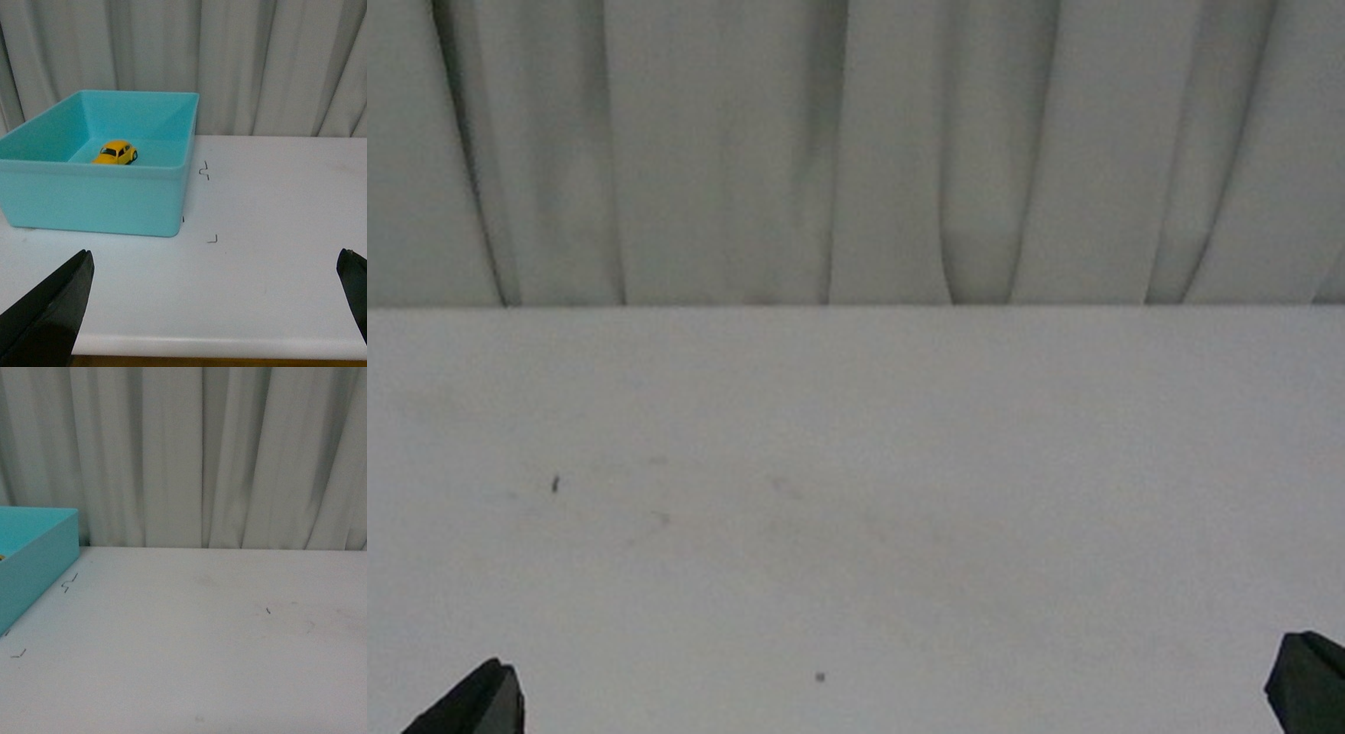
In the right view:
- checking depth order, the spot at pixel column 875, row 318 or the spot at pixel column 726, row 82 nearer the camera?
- The spot at pixel column 726, row 82.
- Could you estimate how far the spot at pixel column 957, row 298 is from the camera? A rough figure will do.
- 0.71 meters.
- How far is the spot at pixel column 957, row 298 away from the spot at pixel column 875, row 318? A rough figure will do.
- 0.06 meters.
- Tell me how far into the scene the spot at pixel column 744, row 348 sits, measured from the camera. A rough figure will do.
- 0.67 meters.
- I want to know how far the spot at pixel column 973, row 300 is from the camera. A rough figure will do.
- 0.71 meters.
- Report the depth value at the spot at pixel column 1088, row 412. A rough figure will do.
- 0.60 meters.
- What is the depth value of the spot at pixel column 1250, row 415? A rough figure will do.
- 0.60 meters.
